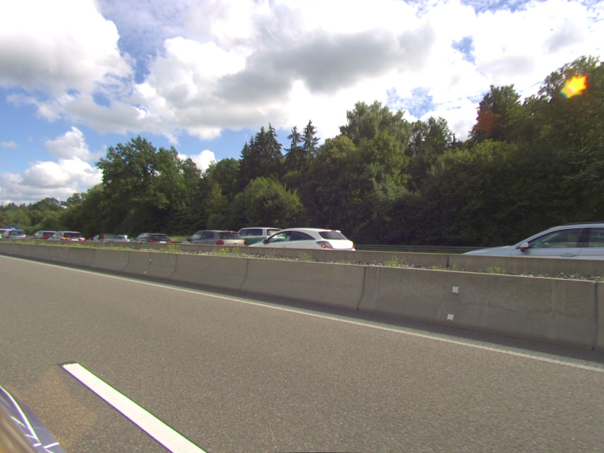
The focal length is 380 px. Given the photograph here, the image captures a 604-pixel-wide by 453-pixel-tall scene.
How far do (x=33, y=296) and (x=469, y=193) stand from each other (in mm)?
29969

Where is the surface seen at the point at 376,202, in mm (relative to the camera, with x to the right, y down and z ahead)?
(7944, -2480, 39544)

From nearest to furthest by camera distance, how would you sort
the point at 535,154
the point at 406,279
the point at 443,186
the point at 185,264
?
1. the point at 406,279
2. the point at 185,264
3. the point at 535,154
4. the point at 443,186

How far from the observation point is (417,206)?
35856mm

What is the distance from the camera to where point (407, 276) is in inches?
249

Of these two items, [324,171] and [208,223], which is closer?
[324,171]

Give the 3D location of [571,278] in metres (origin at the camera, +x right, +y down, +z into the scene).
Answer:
(3.89, 0.73, 5.26)

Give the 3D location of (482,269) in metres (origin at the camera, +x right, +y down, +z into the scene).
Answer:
(3.19, 0.73, 6.49)

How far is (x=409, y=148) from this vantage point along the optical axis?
2883 inches

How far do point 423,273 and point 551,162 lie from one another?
93.7 ft

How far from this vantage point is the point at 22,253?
25.6m

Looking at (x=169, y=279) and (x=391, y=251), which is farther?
(x=169, y=279)

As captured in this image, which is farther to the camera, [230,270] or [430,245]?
[430,245]

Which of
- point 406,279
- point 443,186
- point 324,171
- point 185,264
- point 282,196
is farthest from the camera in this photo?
point 282,196

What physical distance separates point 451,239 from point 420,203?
467 centimetres

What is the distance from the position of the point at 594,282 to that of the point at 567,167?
28334 mm

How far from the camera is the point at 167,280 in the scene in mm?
11682

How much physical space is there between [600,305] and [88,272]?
51.7 feet

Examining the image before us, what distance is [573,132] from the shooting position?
29.1m

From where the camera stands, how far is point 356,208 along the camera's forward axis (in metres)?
41.4

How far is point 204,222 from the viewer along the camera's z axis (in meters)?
80.3

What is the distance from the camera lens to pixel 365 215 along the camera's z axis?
40.2m

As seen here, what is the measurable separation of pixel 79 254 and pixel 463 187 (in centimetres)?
2823
